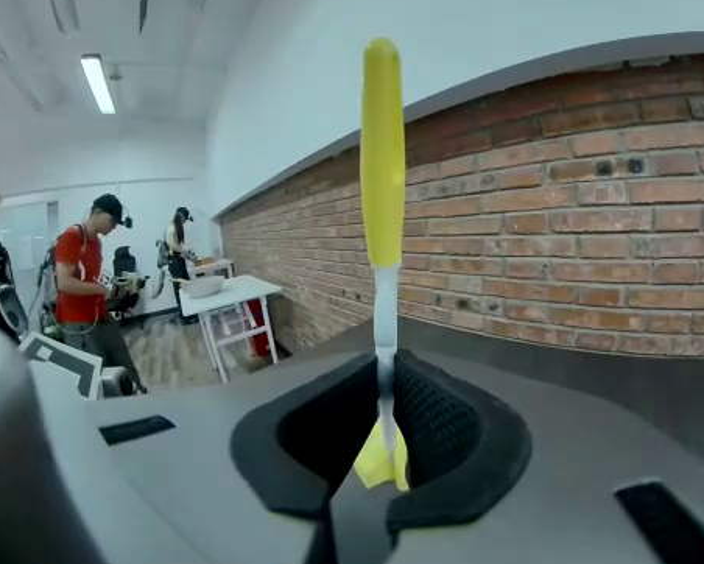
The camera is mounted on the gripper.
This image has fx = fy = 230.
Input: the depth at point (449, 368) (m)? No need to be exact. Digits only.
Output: 0.53
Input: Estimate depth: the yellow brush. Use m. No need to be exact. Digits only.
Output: 0.07
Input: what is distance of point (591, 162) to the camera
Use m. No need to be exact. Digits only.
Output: 0.30
